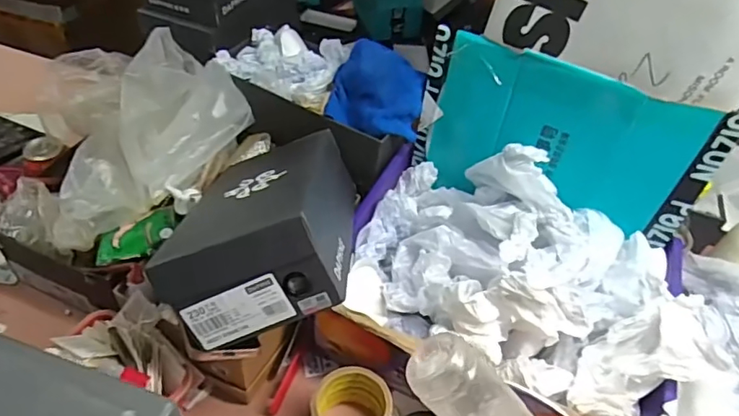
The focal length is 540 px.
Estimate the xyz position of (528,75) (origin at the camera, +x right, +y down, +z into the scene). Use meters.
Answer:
(0.189, -0.157, 0.638)

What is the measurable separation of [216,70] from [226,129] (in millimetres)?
96

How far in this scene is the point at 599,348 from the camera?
1.928ft

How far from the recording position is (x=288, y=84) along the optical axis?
77.5cm

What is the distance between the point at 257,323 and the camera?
1.692 ft

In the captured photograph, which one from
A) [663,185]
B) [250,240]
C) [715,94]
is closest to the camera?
[250,240]

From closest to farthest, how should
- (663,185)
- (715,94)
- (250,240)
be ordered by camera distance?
(250,240) → (715,94) → (663,185)

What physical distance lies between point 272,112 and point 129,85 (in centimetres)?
21.0

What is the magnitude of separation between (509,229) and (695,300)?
8.00 inches

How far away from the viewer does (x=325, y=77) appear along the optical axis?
78.9 cm

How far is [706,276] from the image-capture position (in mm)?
699

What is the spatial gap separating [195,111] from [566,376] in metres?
0.55

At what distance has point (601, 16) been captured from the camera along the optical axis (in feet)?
1.86

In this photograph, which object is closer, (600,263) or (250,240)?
(250,240)

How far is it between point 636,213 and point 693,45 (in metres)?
0.23

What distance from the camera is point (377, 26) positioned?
2.25 meters

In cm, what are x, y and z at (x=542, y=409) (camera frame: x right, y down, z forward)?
(17.8, 20.8, 55.3)

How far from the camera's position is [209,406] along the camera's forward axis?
2.155ft

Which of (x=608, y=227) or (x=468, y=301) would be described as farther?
(x=608, y=227)

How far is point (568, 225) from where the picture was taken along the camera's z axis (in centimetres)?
66.3

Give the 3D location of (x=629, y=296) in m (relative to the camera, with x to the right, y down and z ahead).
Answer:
(0.325, 0.110, 0.671)

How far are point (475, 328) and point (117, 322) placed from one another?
396 mm

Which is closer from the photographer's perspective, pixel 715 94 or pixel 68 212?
pixel 715 94
